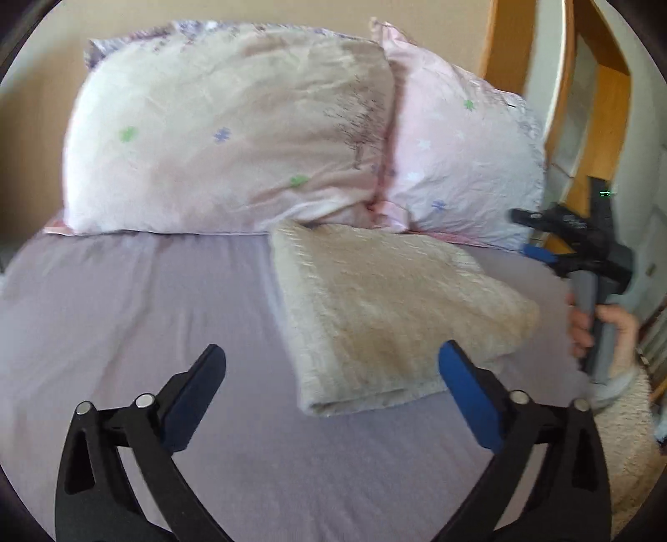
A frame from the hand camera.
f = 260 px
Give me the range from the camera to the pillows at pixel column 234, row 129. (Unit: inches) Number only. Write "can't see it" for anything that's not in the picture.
10.3
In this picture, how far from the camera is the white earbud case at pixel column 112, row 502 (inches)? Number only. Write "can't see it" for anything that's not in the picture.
can't see it
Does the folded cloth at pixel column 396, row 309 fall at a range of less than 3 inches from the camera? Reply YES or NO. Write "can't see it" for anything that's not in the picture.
NO
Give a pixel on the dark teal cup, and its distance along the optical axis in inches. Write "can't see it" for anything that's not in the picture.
can't see it
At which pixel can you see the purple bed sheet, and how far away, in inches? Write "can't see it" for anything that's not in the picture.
column 125, row 300, 7.8 inches
